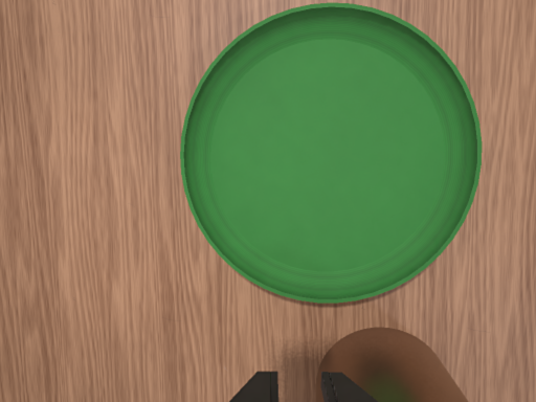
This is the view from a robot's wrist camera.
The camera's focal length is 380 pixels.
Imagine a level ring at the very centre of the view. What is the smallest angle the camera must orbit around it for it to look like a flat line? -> 81 deg
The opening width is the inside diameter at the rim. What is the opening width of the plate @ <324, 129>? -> 166 mm
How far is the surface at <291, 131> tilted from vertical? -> 90 deg
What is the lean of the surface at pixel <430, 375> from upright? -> 1 deg
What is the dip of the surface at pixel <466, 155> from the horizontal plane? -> 52 deg
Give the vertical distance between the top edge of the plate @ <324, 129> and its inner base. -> 15 mm
